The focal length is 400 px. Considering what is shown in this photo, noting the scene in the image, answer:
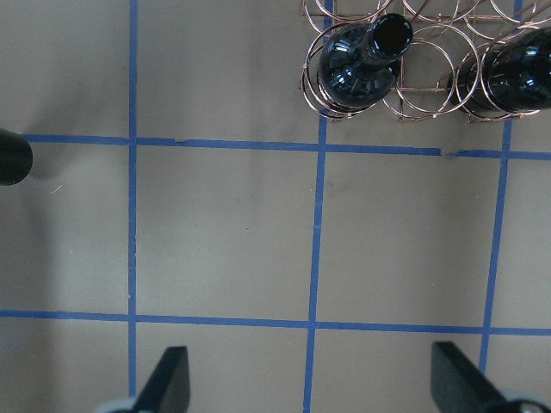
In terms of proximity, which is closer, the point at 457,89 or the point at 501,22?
the point at 457,89

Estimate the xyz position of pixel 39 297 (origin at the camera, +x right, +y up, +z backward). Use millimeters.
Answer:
(-331, -128, -543)

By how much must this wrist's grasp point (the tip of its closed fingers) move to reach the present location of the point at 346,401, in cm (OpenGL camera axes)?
(8.2, -21.9, -40.1)

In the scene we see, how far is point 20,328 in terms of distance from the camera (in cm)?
54.8

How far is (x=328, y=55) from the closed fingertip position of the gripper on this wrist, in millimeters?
267

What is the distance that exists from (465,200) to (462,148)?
0.068 metres

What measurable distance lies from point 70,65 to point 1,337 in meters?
0.385

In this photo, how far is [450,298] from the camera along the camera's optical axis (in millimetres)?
543

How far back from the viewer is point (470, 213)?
52.9cm

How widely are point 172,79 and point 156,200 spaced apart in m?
0.157

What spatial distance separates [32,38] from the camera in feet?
1.646

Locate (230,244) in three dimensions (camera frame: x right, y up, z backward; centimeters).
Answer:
(-6.8, -5.5, -53.4)

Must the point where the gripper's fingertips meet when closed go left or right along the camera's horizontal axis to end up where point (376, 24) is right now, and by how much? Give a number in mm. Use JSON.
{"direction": "right", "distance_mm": 51}

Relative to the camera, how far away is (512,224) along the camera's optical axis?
0.531 m

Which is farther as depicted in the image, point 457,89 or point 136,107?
point 136,107

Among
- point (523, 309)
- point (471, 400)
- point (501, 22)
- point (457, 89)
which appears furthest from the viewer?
point (523, 309)

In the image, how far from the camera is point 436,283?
1.774 feet

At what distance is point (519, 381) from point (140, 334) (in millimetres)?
535

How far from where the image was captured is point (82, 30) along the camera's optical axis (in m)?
0.501

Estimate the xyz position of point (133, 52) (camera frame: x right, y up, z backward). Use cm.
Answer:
(-18.7, 19.3, -50.4)

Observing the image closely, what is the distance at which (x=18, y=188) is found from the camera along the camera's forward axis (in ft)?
1.721

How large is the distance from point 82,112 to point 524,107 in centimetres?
50.8

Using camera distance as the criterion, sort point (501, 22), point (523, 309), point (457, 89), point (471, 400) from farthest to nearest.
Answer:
point (523, 309)
point (501, 22)
point (457, 89)
point (471, 400)

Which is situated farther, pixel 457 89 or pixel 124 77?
pixel 124 77

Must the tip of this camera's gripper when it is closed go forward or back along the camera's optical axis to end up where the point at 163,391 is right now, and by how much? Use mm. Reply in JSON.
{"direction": "back", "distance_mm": 46}

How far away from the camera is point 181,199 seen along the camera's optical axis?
0.527 meters

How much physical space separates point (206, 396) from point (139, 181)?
0.314m
